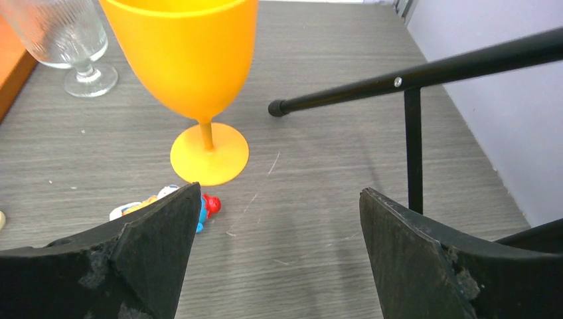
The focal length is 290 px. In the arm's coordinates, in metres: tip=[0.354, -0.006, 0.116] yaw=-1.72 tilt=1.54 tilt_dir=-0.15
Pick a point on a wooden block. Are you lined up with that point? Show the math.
Wooden block: pixel (18, 63)
Going straight down, the gripper lands at: (268, 257)
Error right in the image ≈ -0.272 m
Error up in the image ≈ 0.184 m
Image right, in the arm's axes = (cos(yaw), sin(yaw)) = (cos(-1.72), sin(-1.72)) = (-0.149, -0.989)
Image up, in the arm's axes = (-sin(yaw), cos(yaw)) = (0.989, -0.149)
Move = error right × image right + error up × image up = -0.272 × (-0.149, -0.989) + 0.184 × (0.989, -0.149) = (0.223, 0.242) m
Goal = tip + move = (0.354, -0.006) + (0.223, 0.242) = (0.577, 0.236) m
Distance to move = √(0.223² + 0.242²) = 0.329 m
Lined up (within 0.02 m)? 0.329 ≥ 0.02, so no
